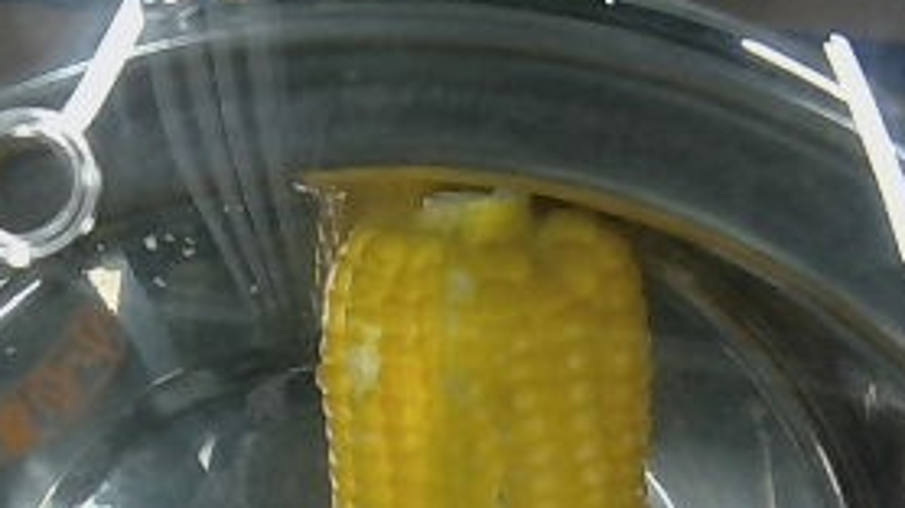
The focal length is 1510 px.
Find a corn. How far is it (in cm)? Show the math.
Location: (486, 327)
Endpoints: (331, 450), (647, 457)
Span in the image = √((647 - 331)² + (457 - 450)²) = 316 px
Actual span ≈ 4.8 cm
Depth = focal length × actual span / span in the image = 1510 × 4.8 / 316 = 22.9 cm
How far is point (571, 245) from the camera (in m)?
0.216
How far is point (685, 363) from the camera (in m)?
0.265
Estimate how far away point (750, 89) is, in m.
0.178
